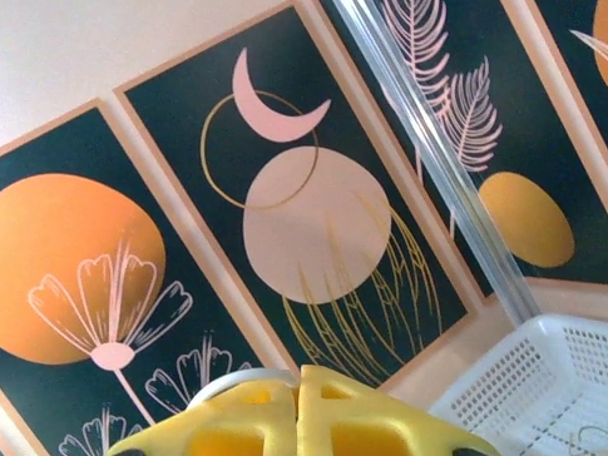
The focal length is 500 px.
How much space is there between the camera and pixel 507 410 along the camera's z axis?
75.2 centimetres

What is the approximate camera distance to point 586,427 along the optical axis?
67.7 centimetres

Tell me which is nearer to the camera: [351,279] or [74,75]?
[74,75]

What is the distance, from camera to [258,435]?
0.071 metres

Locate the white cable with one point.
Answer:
(235, 382)

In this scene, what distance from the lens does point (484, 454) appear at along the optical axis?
0.209 feet

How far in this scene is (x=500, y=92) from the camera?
2.279ft

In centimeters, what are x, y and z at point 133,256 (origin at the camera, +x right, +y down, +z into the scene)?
(-24.5, 4.0, 70.3)

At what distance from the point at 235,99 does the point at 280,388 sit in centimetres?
71.9

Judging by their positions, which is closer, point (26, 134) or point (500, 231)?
point (26, 134)

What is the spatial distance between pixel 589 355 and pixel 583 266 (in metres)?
0.131

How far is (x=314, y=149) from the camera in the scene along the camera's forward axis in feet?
2.630

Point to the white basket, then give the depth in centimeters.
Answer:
[586,410], 70.4 centimeters

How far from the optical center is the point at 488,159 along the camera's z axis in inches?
31.33

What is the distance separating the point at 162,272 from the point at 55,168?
0.206 m

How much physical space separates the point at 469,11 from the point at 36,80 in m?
0.594

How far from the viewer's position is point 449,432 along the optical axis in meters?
0.069

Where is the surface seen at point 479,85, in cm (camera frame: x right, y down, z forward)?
(25.4, -20.7, 72.0)

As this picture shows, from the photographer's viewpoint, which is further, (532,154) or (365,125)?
(365,125)
